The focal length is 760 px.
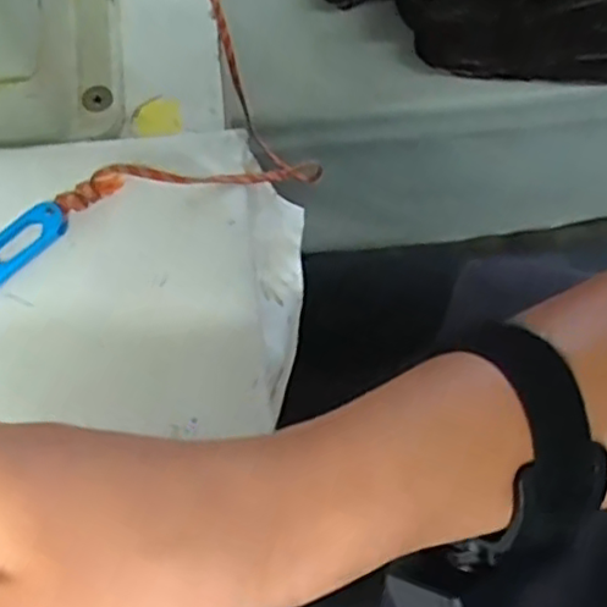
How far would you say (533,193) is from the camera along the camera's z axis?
829 millimetres

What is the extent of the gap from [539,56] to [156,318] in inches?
17.13

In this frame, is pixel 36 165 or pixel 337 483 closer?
pixel 337 483

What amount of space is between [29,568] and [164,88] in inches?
12.12

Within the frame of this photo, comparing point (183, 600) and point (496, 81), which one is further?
point (496, 81)

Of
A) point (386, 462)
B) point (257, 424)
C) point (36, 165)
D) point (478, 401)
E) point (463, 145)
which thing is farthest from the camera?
point (463, 145)

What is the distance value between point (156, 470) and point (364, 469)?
0.05m

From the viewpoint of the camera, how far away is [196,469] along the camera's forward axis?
0.597 ft

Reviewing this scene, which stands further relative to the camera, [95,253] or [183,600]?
[95,253]

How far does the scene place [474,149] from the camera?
2.347 feet

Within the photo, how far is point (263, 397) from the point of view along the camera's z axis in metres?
0.34

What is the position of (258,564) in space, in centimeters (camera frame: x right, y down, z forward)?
(-1.1, 6.1, 17.2)

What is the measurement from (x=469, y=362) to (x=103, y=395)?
0.586ft

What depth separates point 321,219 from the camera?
2.650 feet

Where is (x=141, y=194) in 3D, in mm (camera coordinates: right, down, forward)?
(-75, -50, 359)

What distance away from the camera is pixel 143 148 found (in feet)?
1.23

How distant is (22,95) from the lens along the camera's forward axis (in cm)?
35.1

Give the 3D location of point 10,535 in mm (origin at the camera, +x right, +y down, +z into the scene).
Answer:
(-64, 51, 162)

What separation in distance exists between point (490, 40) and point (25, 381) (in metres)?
0.47

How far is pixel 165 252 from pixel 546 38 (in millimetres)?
419

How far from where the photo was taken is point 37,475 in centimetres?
16.9

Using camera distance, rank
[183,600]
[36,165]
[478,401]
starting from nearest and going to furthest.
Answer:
[183,600]
[478,401]
[36,165]

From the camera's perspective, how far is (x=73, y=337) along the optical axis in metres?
0.34
